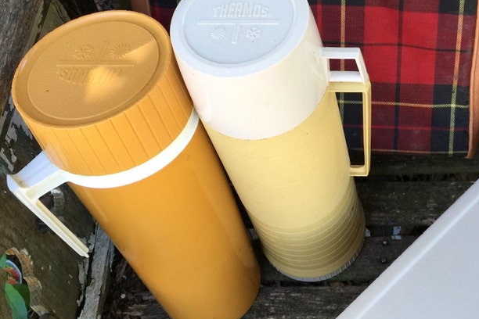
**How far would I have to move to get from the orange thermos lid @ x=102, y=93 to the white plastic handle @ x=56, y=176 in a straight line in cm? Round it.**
7

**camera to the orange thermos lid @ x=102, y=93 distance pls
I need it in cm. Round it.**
66

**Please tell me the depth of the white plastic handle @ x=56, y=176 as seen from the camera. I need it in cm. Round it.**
69

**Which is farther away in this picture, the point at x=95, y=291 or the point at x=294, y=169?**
point at x=95, y=291

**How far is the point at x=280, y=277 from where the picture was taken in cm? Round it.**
87

